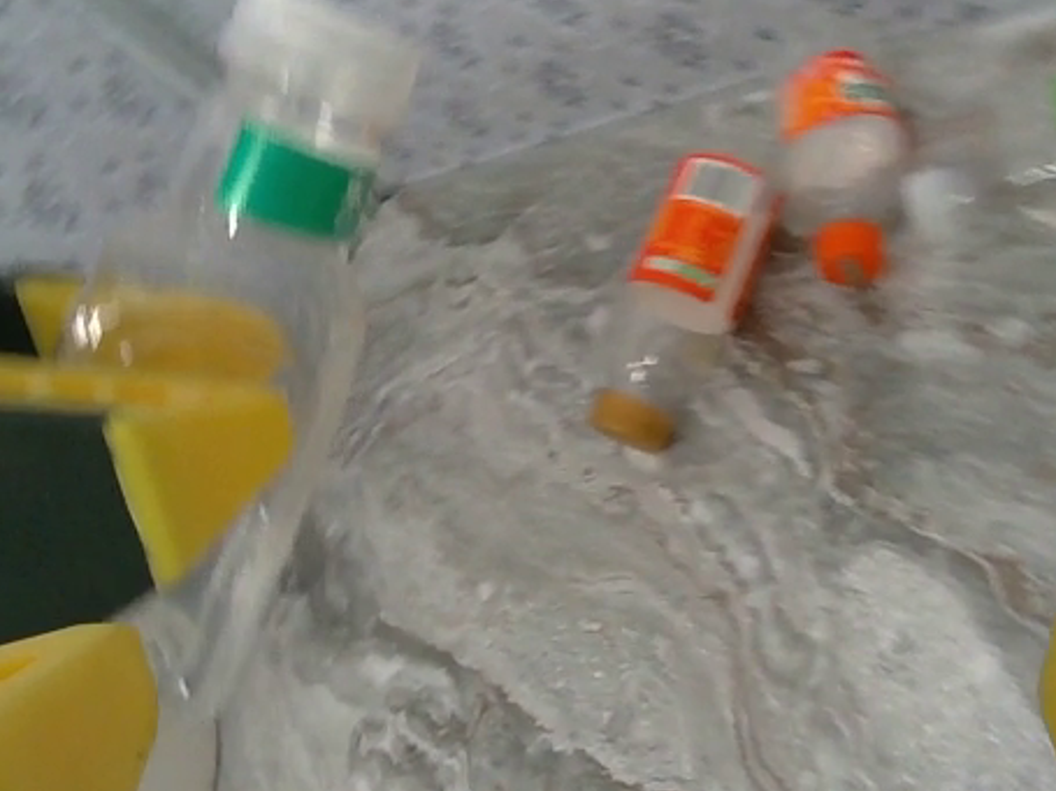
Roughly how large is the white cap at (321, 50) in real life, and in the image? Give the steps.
Actual span ≈ 4.2 cm
Opposite edges: (233, 9), (409, 91)
Span in the image = √((409 − 233)² + (91 − 9)²) = 194 px
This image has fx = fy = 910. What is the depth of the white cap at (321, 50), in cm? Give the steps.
Depth = focal length × actual span ÷ span in the image = 910 × 4.2 ÷ 194 = 19.7 cm
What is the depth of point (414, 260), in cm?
76.6
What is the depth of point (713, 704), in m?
0.363
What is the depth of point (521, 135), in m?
0.764
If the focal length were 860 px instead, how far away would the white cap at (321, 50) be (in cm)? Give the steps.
Depth = focal length × actual span ÷ span in the image = 860 × 4.2 ÷ 194 = 18.6 cm
